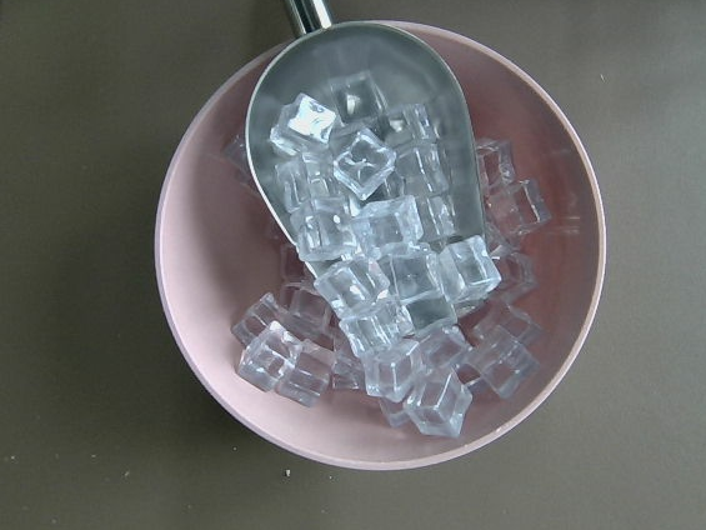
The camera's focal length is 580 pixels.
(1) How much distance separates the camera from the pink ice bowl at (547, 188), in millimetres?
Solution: 285 millimetres
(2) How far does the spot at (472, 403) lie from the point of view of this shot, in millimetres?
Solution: 268 millimetres
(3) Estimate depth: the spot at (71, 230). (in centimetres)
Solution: 36.4 centimetres
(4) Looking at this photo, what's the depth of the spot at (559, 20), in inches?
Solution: 13.8 inches
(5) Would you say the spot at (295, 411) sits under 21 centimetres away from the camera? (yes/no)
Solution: No
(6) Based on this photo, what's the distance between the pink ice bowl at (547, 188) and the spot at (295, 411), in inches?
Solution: 6.5 inches
